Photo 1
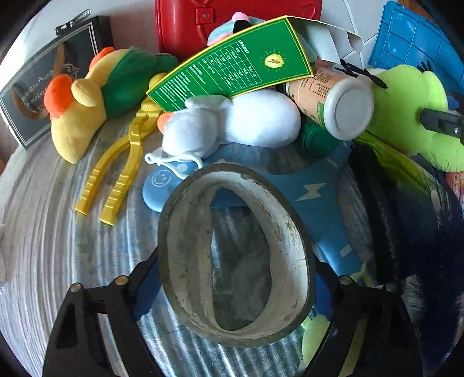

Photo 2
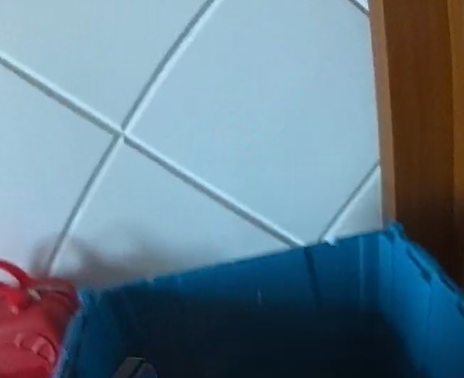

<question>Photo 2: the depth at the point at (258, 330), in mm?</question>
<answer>It's roughly 542 mm from the lens.</answer>
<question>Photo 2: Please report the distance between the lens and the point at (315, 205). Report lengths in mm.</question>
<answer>Close to 802 mm.</answer>
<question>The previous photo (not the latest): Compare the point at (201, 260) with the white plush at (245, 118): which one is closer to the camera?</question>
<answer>Looks like the point at (201, 260).</answer>
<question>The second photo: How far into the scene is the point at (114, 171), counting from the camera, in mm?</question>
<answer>I'd say 744 mm.</answer>
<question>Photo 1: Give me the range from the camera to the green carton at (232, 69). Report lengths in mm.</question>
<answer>About 112 mm.</answer>
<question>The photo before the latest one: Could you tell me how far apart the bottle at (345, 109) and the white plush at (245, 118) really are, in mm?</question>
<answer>About 79 mm.</answer>
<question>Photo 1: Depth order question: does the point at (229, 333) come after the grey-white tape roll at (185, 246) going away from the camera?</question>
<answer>No</answer>
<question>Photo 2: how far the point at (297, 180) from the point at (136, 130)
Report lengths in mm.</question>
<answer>My estimate is 299 mm.</answer>
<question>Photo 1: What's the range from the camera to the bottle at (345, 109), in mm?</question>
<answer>The camera is 94 mm from the bottle at (345, 109).</answer>
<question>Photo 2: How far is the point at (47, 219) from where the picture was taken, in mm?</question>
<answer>Estimated at 753 mm.</answer>
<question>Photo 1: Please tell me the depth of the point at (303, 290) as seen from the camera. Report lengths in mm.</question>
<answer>Roughly 75 mm.</answer>
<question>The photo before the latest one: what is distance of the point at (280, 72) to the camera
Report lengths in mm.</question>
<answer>105 mm from the camera.</answer>
